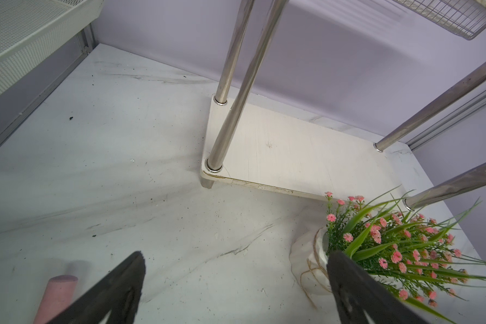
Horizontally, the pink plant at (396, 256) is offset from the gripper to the right.
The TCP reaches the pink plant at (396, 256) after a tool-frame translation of 17.0 cm to the right, 9.0 cm down and 6.9 cm forward.
